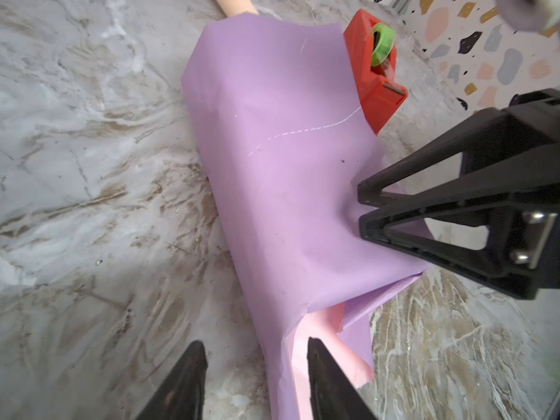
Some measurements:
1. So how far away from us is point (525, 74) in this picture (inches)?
Roughly 21.3 inches from the viewpoint.
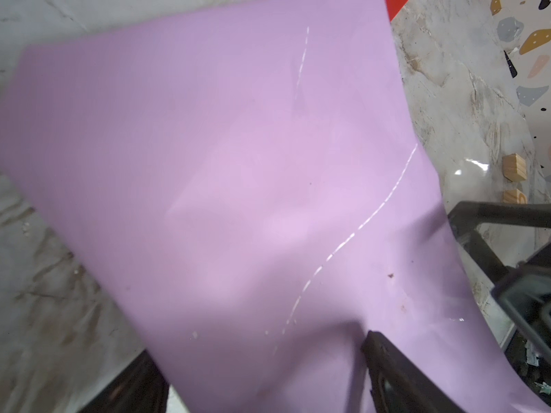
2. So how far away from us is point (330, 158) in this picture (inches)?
Roughly 3.4 inches from the viewpoint.
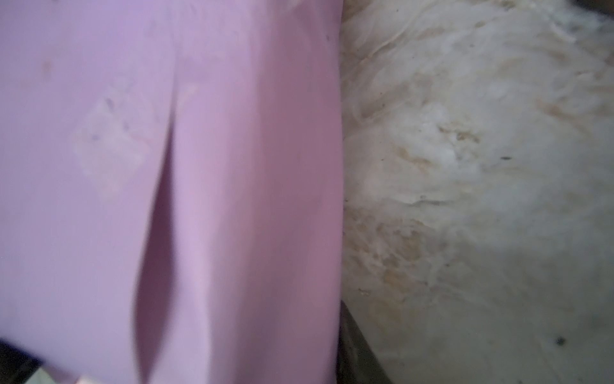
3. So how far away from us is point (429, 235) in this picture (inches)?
Roughly 3.6 inches from the viewpoint.
